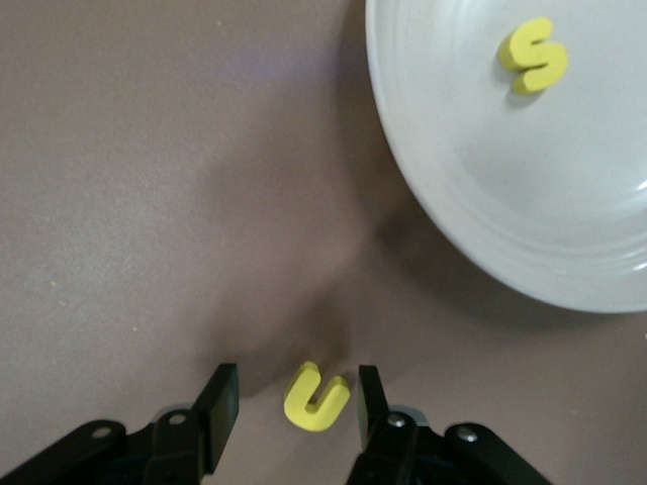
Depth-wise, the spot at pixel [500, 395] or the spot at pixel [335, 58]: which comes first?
The spot at pixel [335, 58].

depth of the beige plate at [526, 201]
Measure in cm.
15.7 centimetres.

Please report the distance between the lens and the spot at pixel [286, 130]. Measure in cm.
15.0 centimetres.

